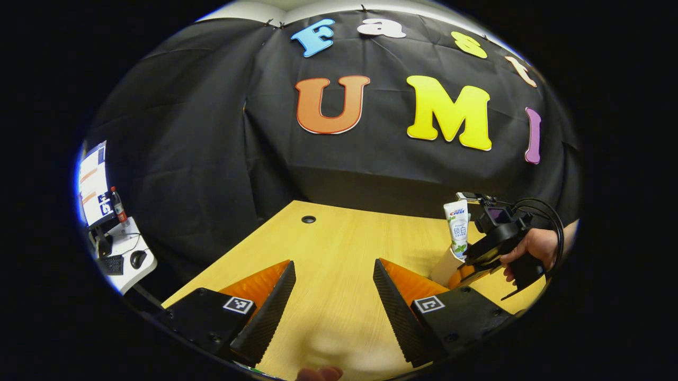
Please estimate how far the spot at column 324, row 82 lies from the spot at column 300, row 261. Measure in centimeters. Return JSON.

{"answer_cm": 67.7}

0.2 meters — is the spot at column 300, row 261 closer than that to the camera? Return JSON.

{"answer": false}

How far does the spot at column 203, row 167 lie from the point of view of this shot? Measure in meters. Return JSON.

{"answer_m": 0.492}

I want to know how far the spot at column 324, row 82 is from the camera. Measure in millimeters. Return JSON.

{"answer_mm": 504}

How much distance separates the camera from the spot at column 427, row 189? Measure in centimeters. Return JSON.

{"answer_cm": 54.5}

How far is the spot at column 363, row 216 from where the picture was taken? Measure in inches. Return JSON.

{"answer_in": 22.9}

